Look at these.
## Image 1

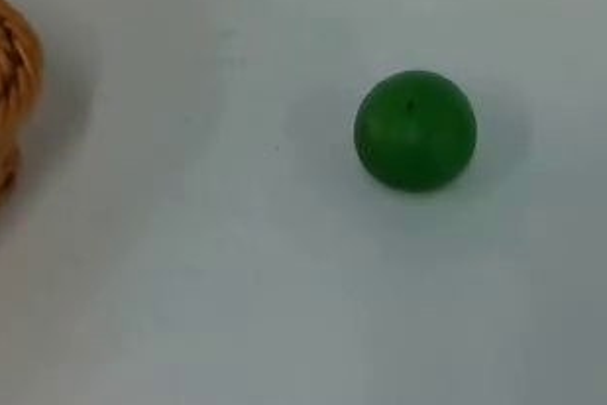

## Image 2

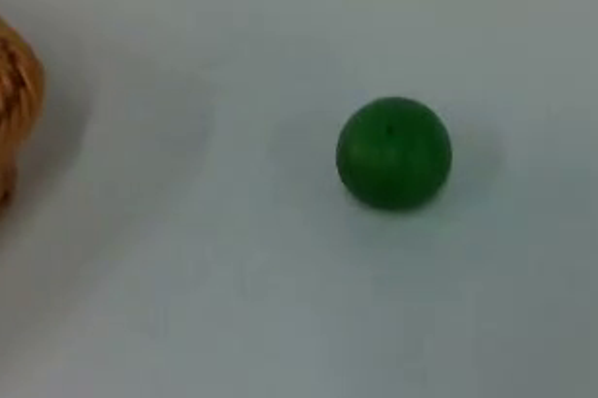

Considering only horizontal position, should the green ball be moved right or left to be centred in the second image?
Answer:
left
